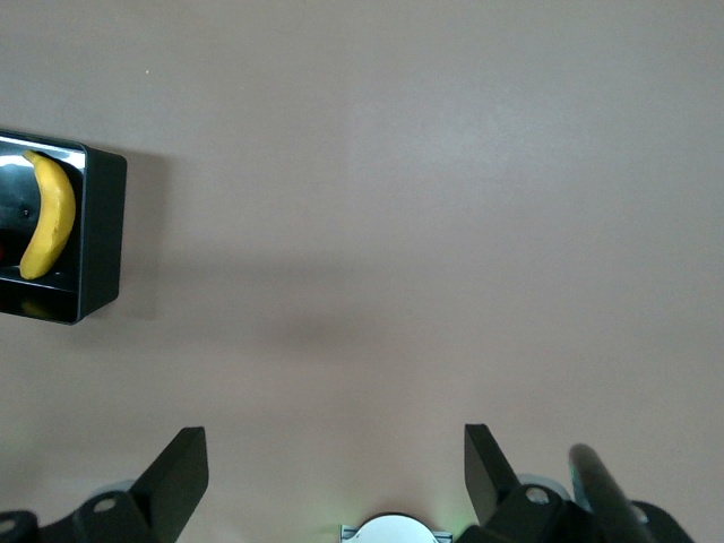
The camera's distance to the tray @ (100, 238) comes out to 23 inches.
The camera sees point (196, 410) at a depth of 28 inches.
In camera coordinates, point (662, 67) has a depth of 22 inches.
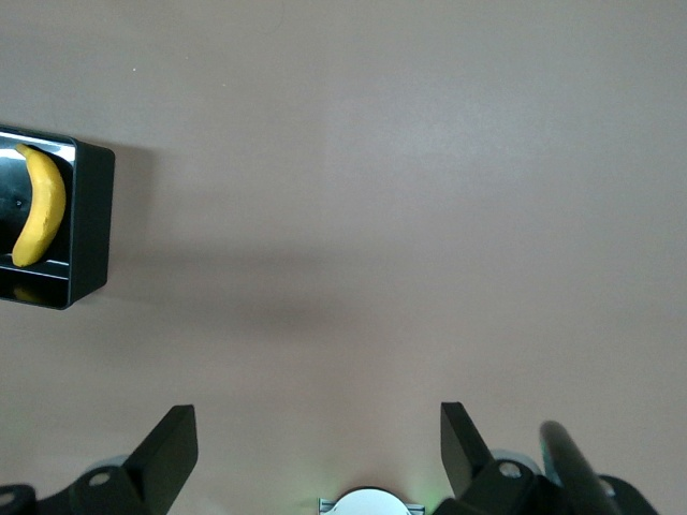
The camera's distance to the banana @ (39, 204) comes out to 23 inches.
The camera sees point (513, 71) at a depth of 23 inches.
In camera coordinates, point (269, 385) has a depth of 27 inches.
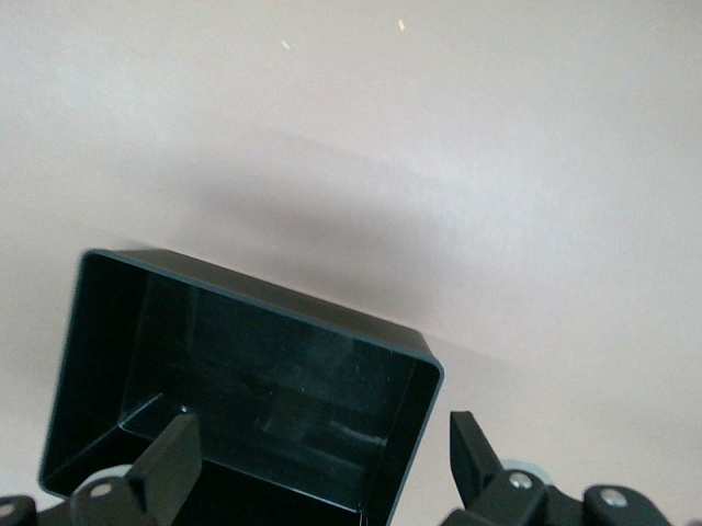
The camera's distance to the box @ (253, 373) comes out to 18 inches.
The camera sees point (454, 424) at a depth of 6 inches.
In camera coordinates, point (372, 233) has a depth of 17 inches.
